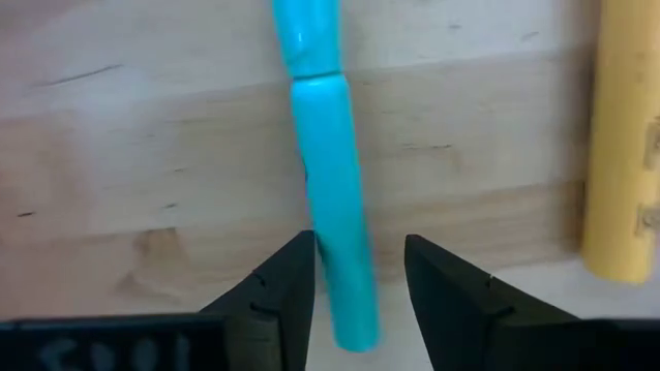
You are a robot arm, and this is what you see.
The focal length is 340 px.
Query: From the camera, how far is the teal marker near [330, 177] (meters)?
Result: Roughly 0.091 m from the viewpoint.
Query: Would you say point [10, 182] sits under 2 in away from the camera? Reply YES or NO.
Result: NO.
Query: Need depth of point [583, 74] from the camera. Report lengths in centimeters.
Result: 9.7 cm or so.
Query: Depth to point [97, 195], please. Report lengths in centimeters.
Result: 10.8 cm from the camera.
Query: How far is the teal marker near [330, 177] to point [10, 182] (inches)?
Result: Roughly 4.0 in in a straight line.
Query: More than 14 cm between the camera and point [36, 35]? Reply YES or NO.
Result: NO.
